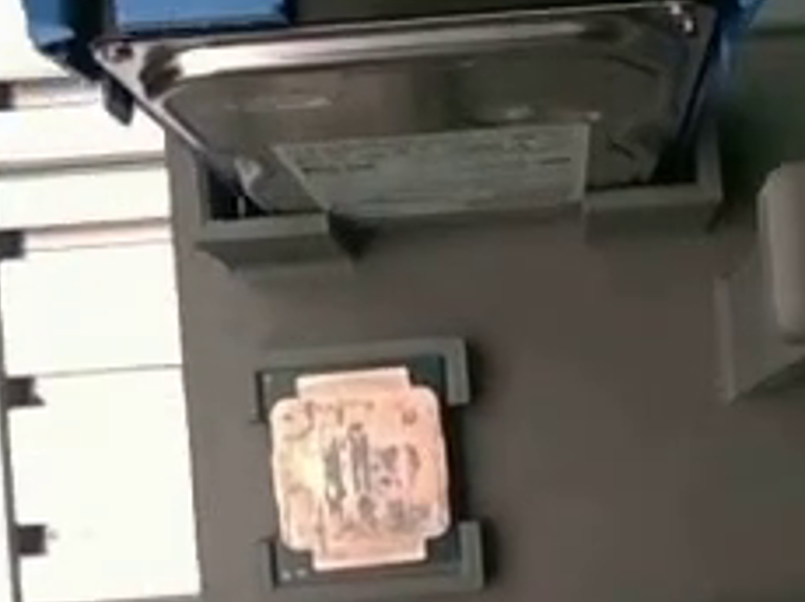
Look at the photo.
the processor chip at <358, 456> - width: 4 centimeters
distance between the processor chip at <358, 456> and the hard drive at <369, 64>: 14 centimeters
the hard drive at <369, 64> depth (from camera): 22 centimeters
